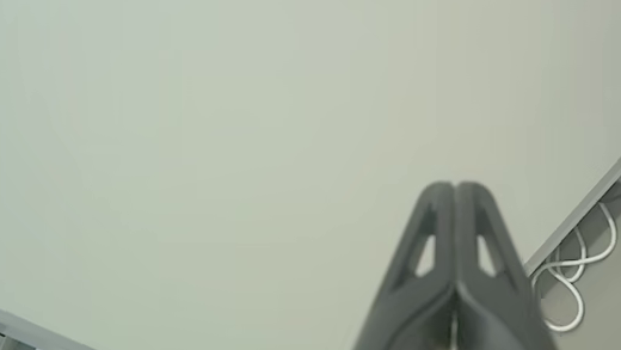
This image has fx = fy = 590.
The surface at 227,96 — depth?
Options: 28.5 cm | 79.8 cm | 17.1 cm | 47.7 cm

79.8 cm

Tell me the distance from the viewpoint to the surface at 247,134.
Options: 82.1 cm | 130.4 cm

82.1 cm

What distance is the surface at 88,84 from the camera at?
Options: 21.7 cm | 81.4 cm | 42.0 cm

81.4 cm

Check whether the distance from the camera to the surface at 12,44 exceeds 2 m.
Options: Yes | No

No

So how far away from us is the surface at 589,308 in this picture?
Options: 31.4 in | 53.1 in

31.4 in

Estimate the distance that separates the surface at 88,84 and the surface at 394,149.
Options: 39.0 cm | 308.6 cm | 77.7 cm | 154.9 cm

39.0 cm

